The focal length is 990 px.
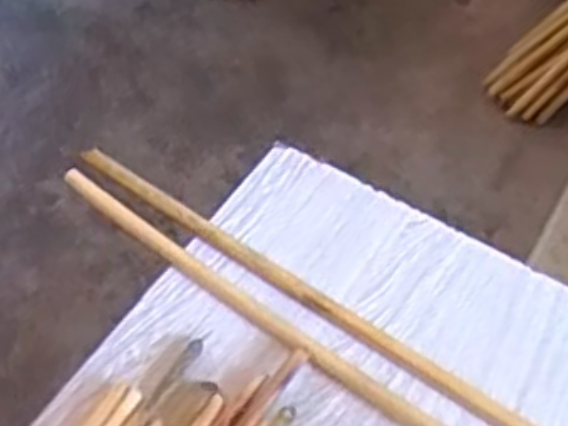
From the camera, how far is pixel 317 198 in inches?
22.53

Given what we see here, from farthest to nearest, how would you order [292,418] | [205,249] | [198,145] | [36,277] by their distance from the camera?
[198,145] → [36,277] → [205,249] → [292,418]

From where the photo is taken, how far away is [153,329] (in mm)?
498

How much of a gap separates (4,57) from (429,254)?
64.1cm

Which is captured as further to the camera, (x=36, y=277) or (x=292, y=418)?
(x=36, y=277)

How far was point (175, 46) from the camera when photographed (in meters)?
1.089

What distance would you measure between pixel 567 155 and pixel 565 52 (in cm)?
10.6

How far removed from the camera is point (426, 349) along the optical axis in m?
0.516

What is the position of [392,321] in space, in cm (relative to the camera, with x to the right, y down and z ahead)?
(5.6, 5.5, 52.4)

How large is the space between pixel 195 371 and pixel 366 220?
141 mm

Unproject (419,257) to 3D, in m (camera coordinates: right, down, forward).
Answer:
(0.074, 0.024, 0.553)

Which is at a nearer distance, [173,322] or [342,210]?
[173,322]

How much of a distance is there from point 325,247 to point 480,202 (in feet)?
1.604

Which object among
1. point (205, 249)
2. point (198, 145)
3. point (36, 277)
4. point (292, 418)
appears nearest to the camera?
point (292, 418)

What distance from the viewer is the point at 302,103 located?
1059 mm

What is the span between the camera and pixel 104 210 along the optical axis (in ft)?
1.770

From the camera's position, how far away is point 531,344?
1.726ft

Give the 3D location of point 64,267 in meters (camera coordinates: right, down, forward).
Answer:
(-0.197, 0.049, 0.881)

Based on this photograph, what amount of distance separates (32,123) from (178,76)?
16.7cm

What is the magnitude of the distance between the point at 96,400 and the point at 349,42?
742 mm

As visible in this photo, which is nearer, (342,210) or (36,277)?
(342,210)

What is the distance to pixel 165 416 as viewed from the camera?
46.3 cm

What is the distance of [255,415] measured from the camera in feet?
1.524
